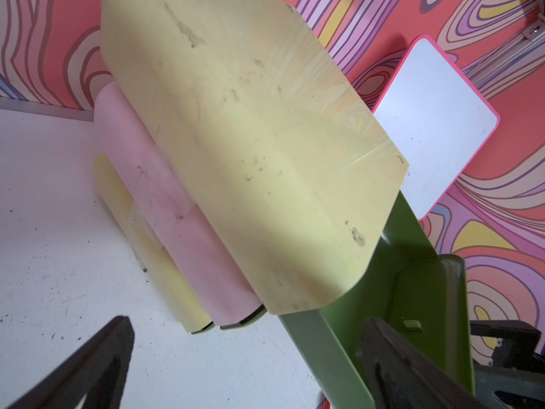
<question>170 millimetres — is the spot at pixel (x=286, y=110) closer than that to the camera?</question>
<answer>Yes</answer>
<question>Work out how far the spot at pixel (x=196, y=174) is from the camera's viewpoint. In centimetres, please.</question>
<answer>The spot at pixel (x=196, y=174) sits about 12.8 centimetres away.</answer>
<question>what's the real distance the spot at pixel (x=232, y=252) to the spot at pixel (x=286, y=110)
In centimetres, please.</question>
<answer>~8.4 centimetres</answer>
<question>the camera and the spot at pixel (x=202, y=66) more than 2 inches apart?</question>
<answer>Yes</answer>
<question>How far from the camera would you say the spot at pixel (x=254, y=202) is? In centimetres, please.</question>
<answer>It's 11.1 centimetres away.</answer>
